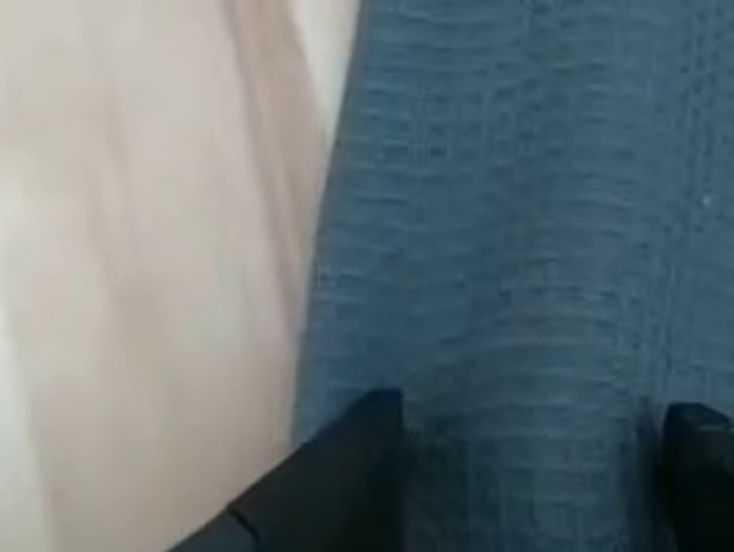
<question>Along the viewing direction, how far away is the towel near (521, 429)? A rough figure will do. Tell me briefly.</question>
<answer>Estimated at 11 cm.</answer>
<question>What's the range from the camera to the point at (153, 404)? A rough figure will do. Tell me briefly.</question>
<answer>12 cm, roughly.</answer>
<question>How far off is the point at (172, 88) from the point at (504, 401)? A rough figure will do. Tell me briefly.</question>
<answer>About 6 cm, straight-line.</answer>
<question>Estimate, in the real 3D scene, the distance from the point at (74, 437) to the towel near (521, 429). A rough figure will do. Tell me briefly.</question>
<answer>Just about 5 cm.</answer>
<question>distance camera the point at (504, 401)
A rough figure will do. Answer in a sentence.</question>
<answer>It's about 11 cm away.</answer>
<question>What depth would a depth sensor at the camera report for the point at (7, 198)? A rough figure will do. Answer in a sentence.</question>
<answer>I'd estimate 12 cm.</answer>
